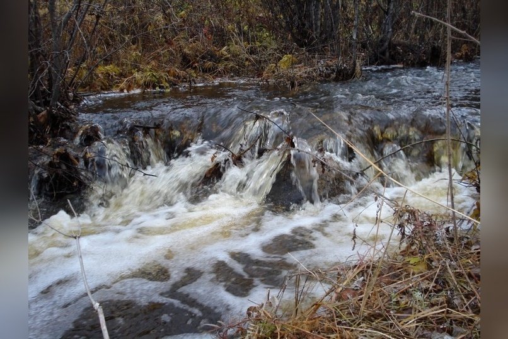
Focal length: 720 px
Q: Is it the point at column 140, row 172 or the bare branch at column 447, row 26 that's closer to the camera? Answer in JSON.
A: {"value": "bare branch at column 447, row 26"}
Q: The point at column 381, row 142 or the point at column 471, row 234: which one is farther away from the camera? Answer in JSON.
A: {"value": "point at column 381, row 142"}
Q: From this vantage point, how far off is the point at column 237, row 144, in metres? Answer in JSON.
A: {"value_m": 3.47}
